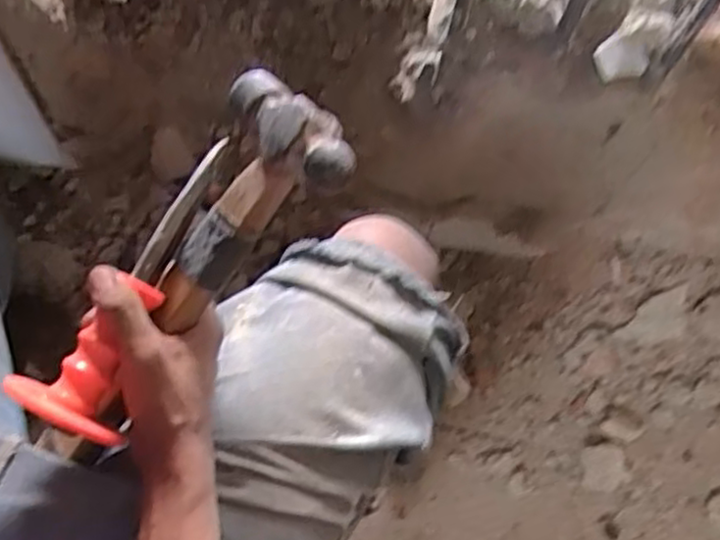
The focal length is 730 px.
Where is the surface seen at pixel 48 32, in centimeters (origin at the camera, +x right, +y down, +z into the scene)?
(-28.2, -21.4, 65.7)

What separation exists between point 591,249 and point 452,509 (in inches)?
12.18

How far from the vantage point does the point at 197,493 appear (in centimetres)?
40.6

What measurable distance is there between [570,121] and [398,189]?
0.198m

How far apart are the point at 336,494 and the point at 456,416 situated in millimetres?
313

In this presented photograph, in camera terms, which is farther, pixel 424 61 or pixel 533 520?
pixel 533 520

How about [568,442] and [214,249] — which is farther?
[568,442]

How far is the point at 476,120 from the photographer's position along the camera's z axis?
636 millimetres

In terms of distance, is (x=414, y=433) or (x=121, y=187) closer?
(x=414, y=433)

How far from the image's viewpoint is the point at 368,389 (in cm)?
50.2

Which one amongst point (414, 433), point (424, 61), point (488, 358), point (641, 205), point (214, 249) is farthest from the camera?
point (488, 358)

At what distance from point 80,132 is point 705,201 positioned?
61.9cm

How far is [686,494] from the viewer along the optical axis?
2.442 feet

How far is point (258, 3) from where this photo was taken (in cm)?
72.1

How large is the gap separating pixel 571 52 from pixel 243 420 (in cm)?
36.3

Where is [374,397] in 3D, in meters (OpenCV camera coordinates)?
(0.010, 0.089, 0.502)

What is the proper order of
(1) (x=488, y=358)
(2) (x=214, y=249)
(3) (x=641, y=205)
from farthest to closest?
(1) (x=488, y=358) > (3) (x=641, y=205) > (2) (x=214, y=249)

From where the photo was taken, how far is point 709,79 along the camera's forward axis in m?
0.599

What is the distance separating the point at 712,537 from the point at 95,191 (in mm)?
735

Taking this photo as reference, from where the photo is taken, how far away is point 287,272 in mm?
563

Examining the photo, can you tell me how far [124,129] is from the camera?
738 millimetres

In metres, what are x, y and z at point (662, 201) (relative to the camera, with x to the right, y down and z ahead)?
(0.285, -0.064, 0.697)

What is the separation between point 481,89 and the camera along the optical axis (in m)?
0.602
